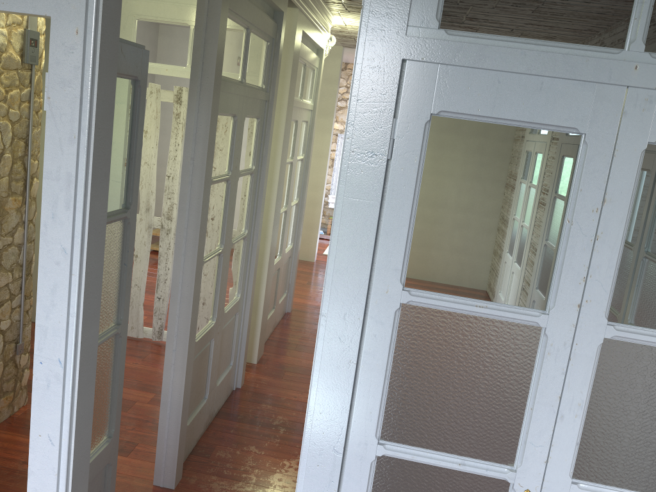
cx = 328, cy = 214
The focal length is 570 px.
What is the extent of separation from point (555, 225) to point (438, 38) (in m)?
0.53

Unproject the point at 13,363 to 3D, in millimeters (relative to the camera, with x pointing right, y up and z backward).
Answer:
(-1885, -894, -3396)

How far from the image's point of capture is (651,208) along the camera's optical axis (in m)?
1.35

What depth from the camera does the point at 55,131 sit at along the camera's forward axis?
1.51m

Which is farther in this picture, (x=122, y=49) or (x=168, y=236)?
(x=168, y=236)

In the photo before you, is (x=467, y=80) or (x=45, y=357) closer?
(x=467, y=80)

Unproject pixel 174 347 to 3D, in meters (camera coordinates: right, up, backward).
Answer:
(-0.78, -0.67, -2.87)

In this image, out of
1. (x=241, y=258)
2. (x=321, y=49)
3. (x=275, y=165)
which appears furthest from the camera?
(x=321, y=49)

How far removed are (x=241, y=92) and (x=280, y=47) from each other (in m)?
0.75

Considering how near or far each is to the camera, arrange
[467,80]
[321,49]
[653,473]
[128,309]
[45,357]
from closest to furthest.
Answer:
1. [467,80]
2. [653,473]
3. [45,357]
4. [128,309]
5. [321,49]

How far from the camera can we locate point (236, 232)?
4513mm

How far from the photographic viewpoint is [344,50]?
800cm

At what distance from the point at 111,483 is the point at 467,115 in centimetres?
194

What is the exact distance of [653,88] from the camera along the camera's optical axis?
129 centimetres

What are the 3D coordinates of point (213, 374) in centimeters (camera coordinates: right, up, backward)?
(-72, -100, -355)

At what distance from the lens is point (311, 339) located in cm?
525

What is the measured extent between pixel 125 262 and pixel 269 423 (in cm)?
211

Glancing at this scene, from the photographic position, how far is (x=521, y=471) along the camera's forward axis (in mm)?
1473

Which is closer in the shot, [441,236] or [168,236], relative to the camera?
[441,236]

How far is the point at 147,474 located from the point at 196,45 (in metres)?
2.27

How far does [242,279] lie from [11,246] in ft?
4.63

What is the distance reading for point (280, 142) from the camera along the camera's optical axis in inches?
170

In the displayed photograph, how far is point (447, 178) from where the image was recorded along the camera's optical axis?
1406 mm
